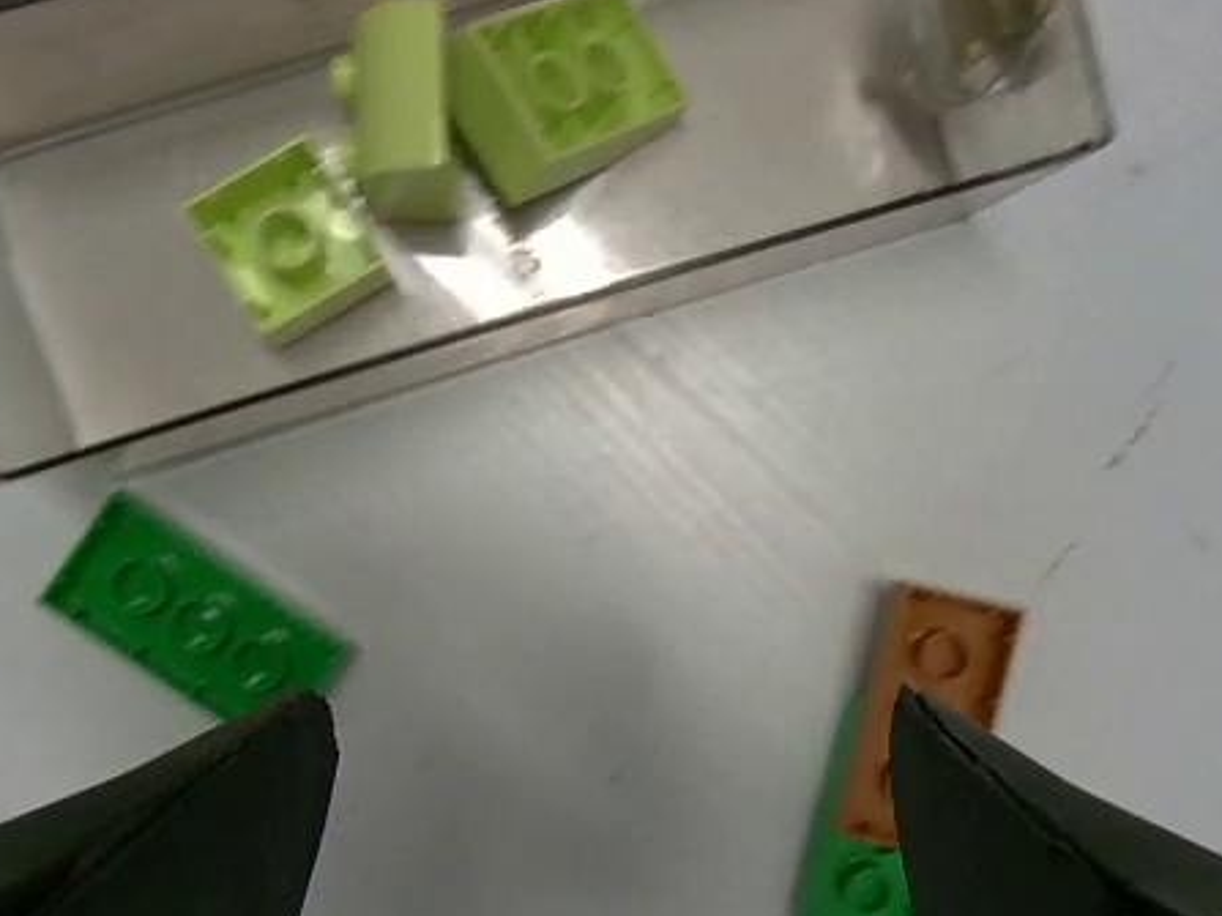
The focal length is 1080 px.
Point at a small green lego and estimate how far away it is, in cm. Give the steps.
Pixel: (389, 80)
Edge pixels: (383, 3), (405, 220)
Size in pixels = sqrt((405 - 383)^2 + (220 - 3)^2) = 218 px
Physical size: about 4.4 cm
Depth = focal length * physical size / size in pixels = 1080 * 4.4 / 218 = 21.8 cm
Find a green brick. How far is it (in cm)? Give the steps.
Pixel: (157, 594)
Edge pixels: (161, 679), (236, 567)
Size in pixels = sqrt((236 - 161)^2 + (679 - 567)^2) = 135 px
Physical size: about 3.2 cm
Depth = focal length * physical size / size in pixels = 1080 * 3.2 / 135 = 25.6 cm
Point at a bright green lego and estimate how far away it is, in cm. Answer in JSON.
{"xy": [564, 80], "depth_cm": 22.8}
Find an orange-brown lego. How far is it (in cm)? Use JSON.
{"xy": [947, 646], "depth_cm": 26.3}
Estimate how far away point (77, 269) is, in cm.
24.6
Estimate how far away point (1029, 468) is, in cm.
27.8
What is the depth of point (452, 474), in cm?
26.2
